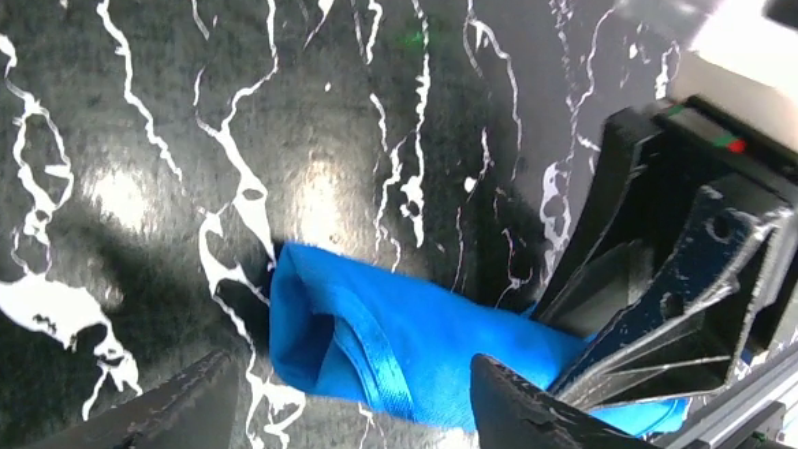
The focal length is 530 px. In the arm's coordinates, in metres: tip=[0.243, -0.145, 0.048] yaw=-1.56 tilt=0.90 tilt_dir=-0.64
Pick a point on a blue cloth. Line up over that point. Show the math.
Blue cloth: pixel (369, 335)
Spot straight below the gripper: (302, 343)
Error right in the picture: about 0.013 m
Error up in the picture: about 0.005 m
Picture right, in the arm's axes = (cos(yaw), sin(yaw)) = (cos(-1.56), sin(-1.56)) = (0.011, -1.000)
Picture up, in the arm's axes = (-sin(yaw), cos(yaw)) = (1.000, 0.011)
Move = error right * picture right + error up * picture up = 0.013 * (0.011, -1.000) + 0.005 * (1.000, 0.011) = (0.005, -0.013) m
New position = tip + move = (0.243, -0.145) + (0.005, -0.013) = (0.248, -0.158) m
Distance to move = sqrt(0.005^2 + (-0.013)^2) = 0.014 m
Lined up before moving (within 0.02 m)? 0.014 < 0.02, so yes
